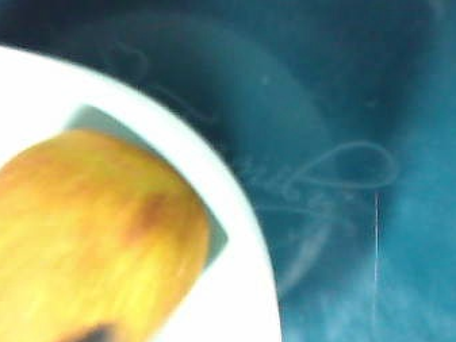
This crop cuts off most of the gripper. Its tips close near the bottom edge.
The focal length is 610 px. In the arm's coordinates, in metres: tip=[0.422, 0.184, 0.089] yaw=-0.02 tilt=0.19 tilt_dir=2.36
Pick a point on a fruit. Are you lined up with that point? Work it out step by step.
Fruit: pixel (84, 237)
Where the gripper would land: (336, 258)
Gap right in the picture ≈ -0.046 m
Gap up in the picture ≈ 0.019 m
Picture right, in the arm's axes = (cos(yaw), sin(yaw)) = (cos(-0.02), sin(-0.02)) = (1.000, -0.020)
Picture up, in the arm's axes = (-sin(yaw), cos(yaw)) = (0.020, 1.000)
Move = gap right × picture right + gap up × picture up = -0.046 × (1.000, -0.020) + 0.019 × (0.020, 1.000) = (-0.046, 0.020) m
Target = tip + move = (0.422, 0.184) + (-0.046, 0.020) = (0.376, 0.204) m
Length of the move = √((-0.046)² + 0.020²) = 0.050 m
Lined up (within 0.02 m)? 0.050 ≥ 0.02, so no
